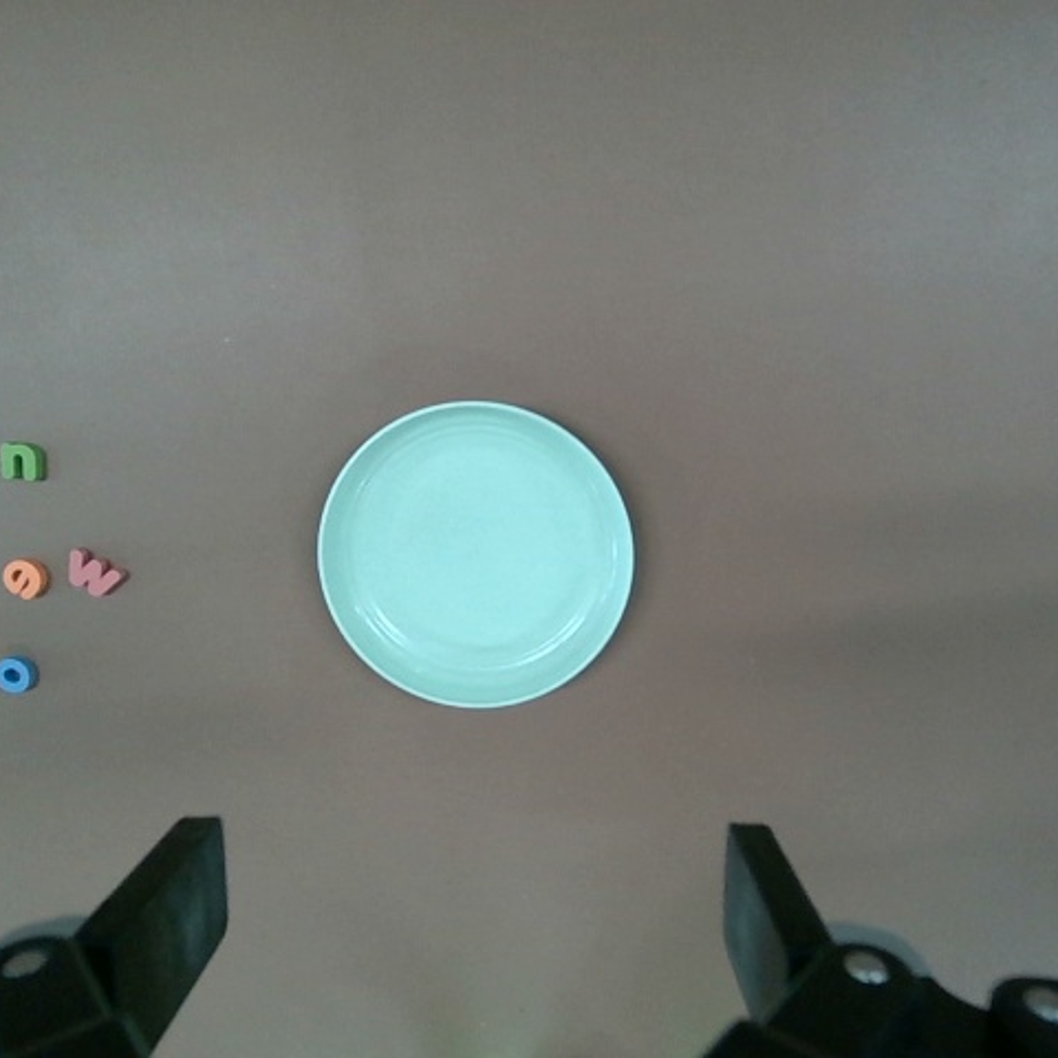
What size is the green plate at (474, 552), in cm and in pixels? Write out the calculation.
Real size: about 19.9 cm
Opposite edges: (318, 555), (633, 555)
Size in pixels = 633 - 318 = 315 px
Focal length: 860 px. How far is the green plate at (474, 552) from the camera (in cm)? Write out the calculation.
Distance from the camera = focal length * real size / size in pixels = 860 * 19.9 / 315 = 54.3 cm
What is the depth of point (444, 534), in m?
0.555
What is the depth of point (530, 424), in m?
0.522
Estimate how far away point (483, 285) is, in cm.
52.7
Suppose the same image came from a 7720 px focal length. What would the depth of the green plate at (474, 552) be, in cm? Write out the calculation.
Distance from the camera = focal length * real size / size in pixels = 7720 * 19.9 / 315 = 487.7 cm
